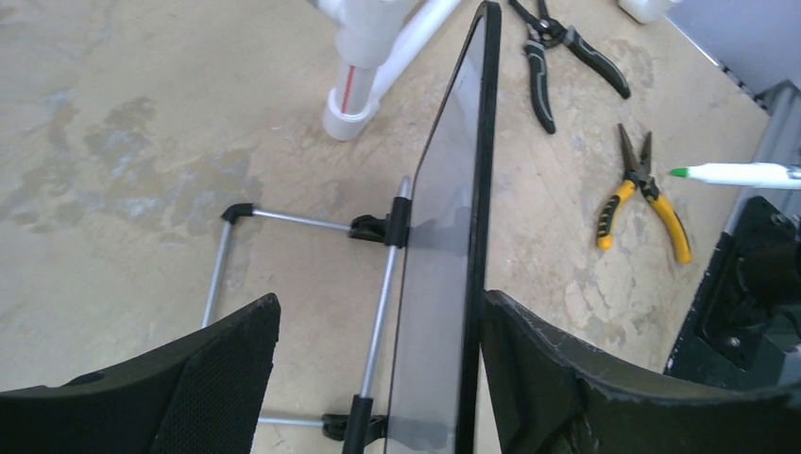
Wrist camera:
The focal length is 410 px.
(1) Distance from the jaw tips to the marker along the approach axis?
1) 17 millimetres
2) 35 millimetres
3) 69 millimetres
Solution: 2) 35 millimetres
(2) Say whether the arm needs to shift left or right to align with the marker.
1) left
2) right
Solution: 2) right
